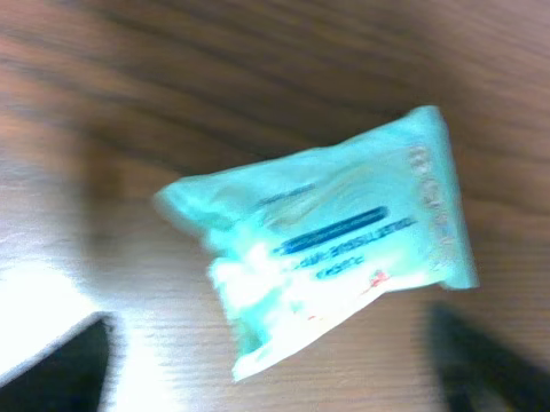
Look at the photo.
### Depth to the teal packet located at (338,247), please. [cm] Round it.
15cm

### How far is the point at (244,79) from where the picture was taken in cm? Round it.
15cm

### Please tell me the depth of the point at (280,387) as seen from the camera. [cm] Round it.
17cm

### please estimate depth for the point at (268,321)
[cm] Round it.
15cm

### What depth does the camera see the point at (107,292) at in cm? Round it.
14cm

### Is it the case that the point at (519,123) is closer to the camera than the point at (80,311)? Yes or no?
no

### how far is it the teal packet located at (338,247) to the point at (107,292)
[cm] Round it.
9cm

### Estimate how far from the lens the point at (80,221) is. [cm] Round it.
13cm

